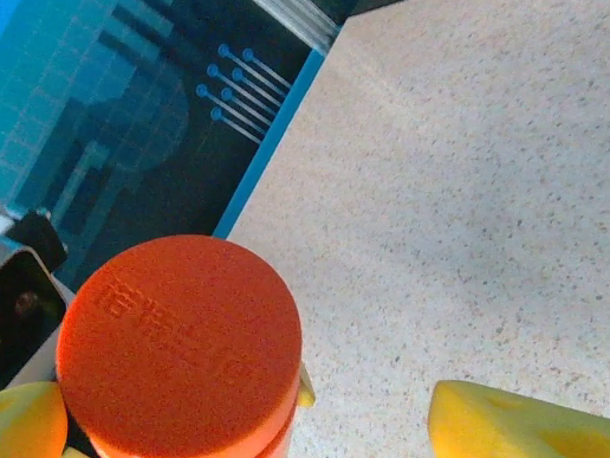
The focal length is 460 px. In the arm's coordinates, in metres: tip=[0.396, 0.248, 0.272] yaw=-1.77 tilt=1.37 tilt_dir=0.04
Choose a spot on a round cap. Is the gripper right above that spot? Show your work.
Round cap: at (179, 353)
Going straight down, the gripper lands at: (246, 405)
Error right in the image ≈ -0.002 m
Error up in the image ≈ 0.007 m
Image right, in the arm's axes = (cos(yaw), sin(yaw)) = (cos(-1.77), sin(-1.77)) = (-0.198, -0.980)
Image up, in the arm's axes = (-sin(yaw), cos(yaw)) = (0.980, -0.198)
Move = error right · image right + error up · image up = -0.002 · (-0.198, -0.980) + 0.007 · (0.980, -0.198) = (0.007, 0.001) m
New position = tip + move = (0.396, 0.248) + (0.007, 0.001) = (0.403, 0.249) m
Distance to move = √(0.007² + 0.001²) = 0.007 m
Lined up (within 0.02 m)? 0.007 < 0.02, so yes
